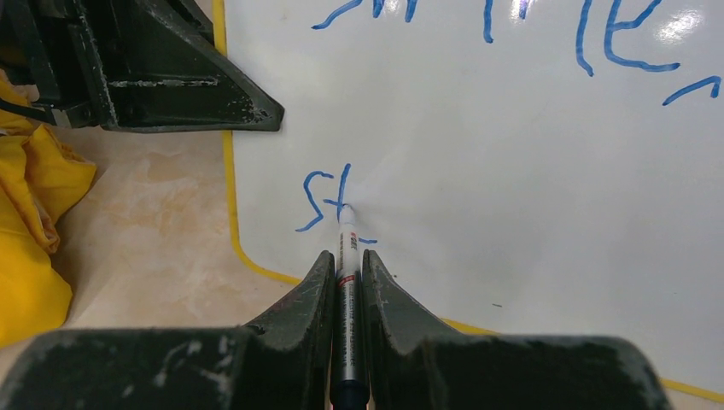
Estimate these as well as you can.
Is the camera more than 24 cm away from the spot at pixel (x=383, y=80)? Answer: nope
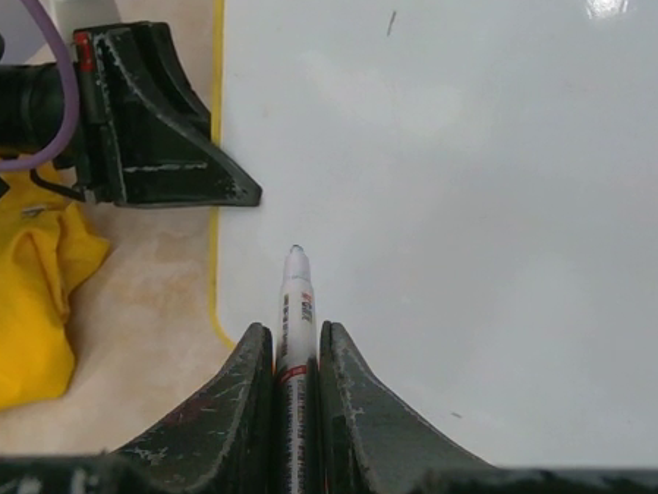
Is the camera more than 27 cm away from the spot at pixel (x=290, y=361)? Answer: nope
